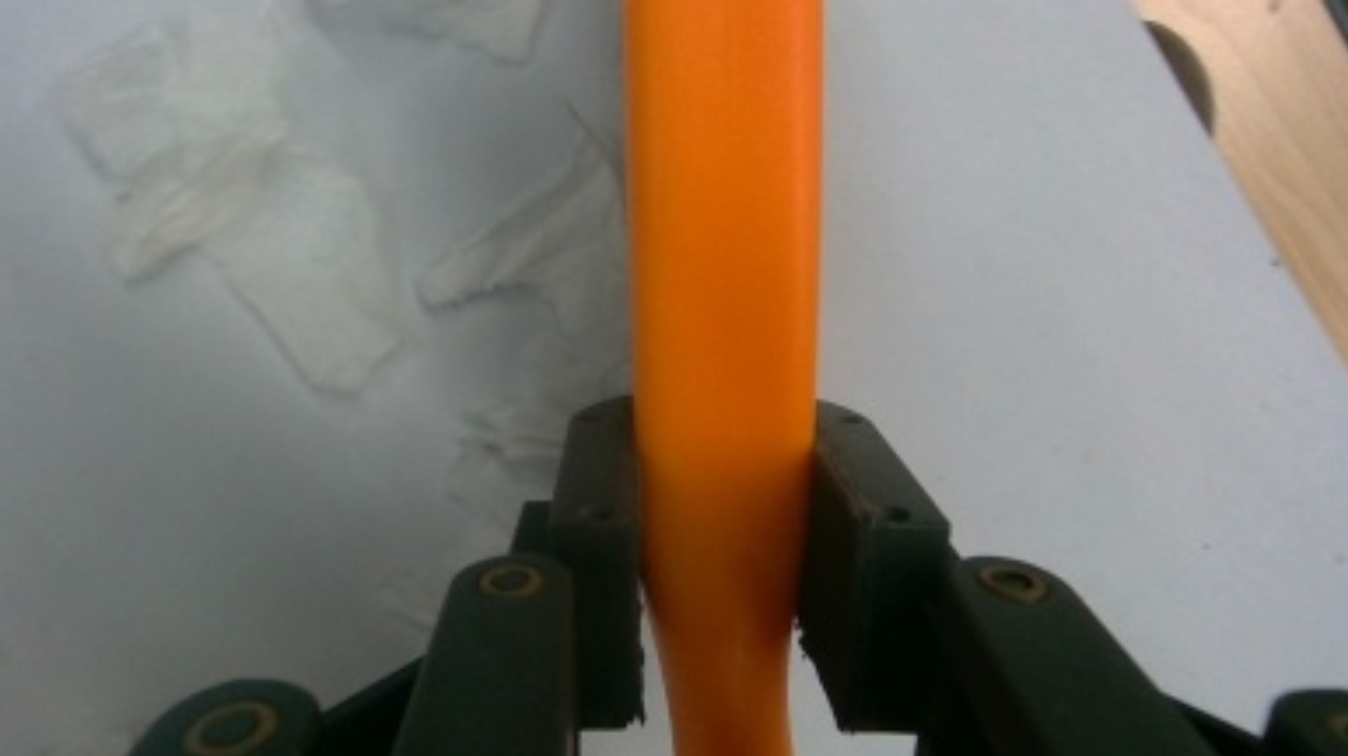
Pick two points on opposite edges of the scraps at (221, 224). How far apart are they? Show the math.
Actual span ≈ 4.0 cm
Edge pixels: (127, 275), (334, 165)
Apparent span = √((334 − 127)² + (275 − 165)²) = 234 px
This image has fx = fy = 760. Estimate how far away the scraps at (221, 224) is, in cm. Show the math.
Distance = focal length × actual span / apparent span = 760 × 4.0 / 234 = 13.0 cm
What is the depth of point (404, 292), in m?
0.142
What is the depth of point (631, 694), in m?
0.080
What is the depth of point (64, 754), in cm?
12.4
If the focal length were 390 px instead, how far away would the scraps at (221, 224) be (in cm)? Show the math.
Distance = focal length × actual span / apparent span = 390 × 4.0 / 234 = 6.7 cm
